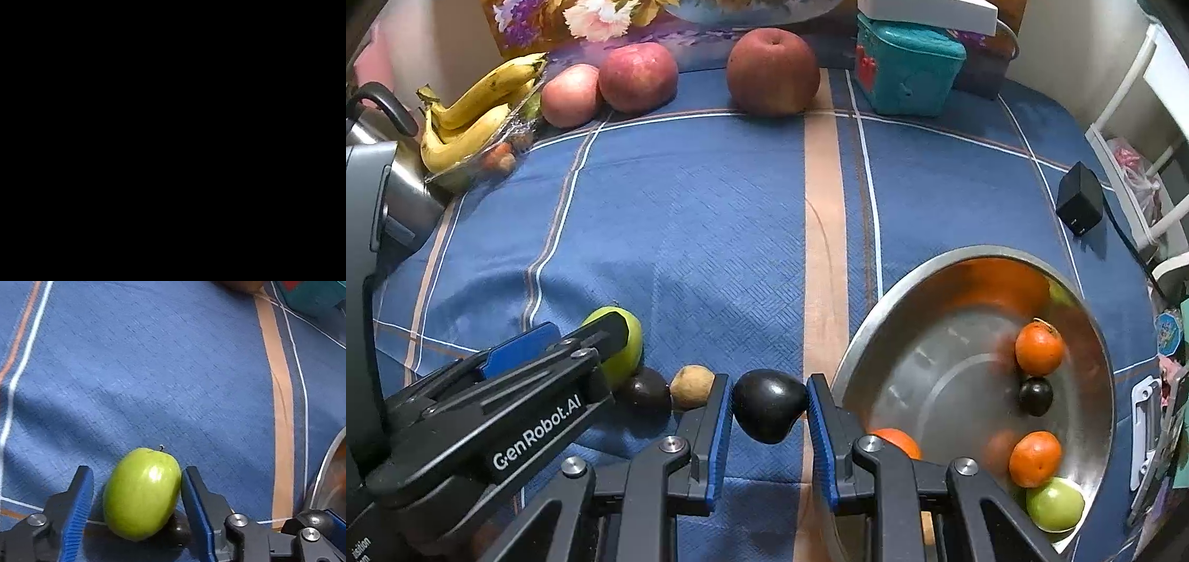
the green apple at column 143, row 495 camera distance - 11.4 cm.
the surface at column 316, row 388 depth - 23.7 cm.
shallower of the small dark fruit at column 177, row 530 and the surface at column 96, row 359 - The small dark fruit at column 177, row 530.
d_depth(the surface at column 326, row 455, the surface at column 20, row 284) - 3.2 cm.
